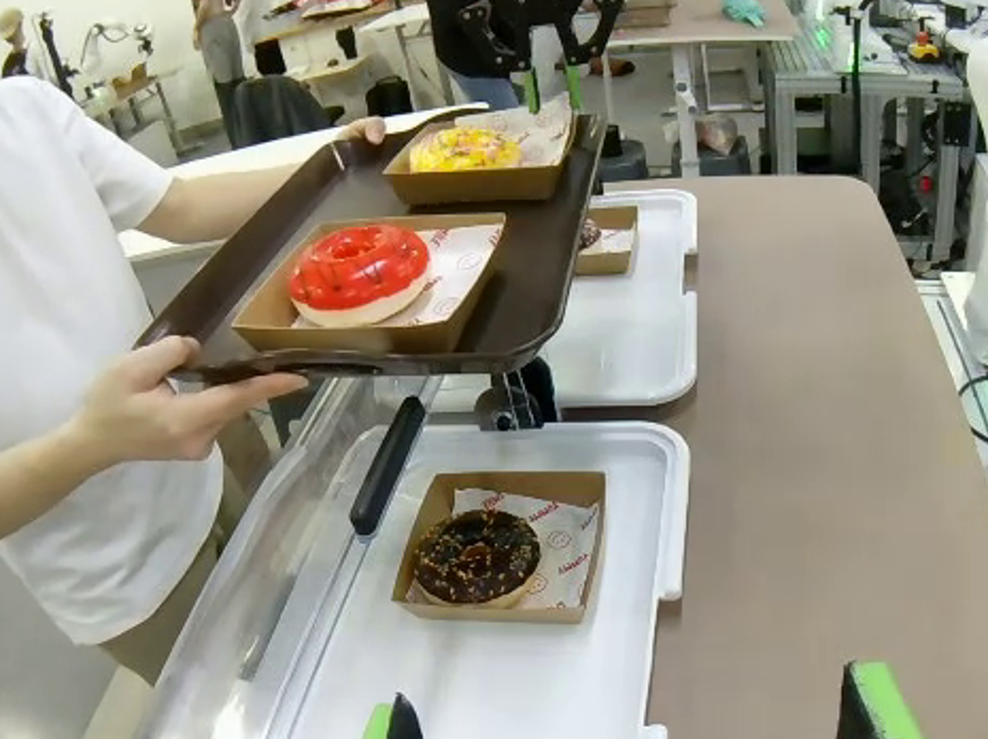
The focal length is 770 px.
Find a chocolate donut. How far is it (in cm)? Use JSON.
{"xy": [481, 559], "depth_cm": 55.3}
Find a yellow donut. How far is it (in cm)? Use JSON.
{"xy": [451, 147], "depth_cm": 59.5}
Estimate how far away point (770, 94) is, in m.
2.13
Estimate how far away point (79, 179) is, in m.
0.60
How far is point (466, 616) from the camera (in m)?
0.53
